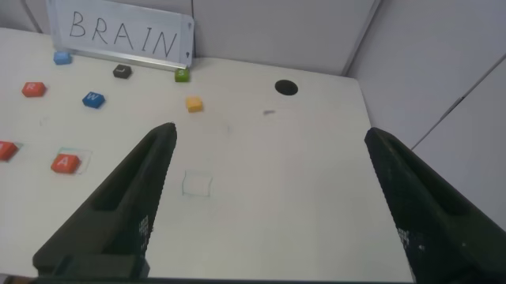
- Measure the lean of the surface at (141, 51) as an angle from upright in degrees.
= 30
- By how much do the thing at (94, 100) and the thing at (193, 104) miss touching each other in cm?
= 16.8
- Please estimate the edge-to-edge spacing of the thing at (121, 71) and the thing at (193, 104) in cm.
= 16.2
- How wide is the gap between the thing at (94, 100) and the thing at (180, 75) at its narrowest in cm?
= 15.6
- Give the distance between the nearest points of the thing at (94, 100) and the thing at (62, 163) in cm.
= 12.7
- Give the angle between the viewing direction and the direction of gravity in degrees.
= 38
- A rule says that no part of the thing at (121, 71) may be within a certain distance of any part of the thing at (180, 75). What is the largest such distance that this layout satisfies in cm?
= 9.8
